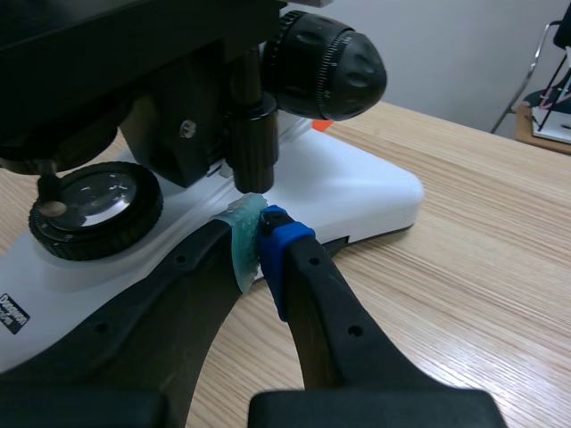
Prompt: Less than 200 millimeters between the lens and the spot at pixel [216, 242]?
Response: Yes.

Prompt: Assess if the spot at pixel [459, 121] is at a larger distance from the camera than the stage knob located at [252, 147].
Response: Yes.

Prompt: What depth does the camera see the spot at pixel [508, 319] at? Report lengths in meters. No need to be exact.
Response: 0.22 meters.

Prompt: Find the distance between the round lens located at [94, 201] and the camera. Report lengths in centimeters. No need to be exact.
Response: 18 centimeters.

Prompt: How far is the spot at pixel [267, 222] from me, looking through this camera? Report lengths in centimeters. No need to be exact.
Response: 11 centimeters.

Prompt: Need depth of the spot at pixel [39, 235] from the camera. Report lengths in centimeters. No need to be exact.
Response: 17 centimeters.

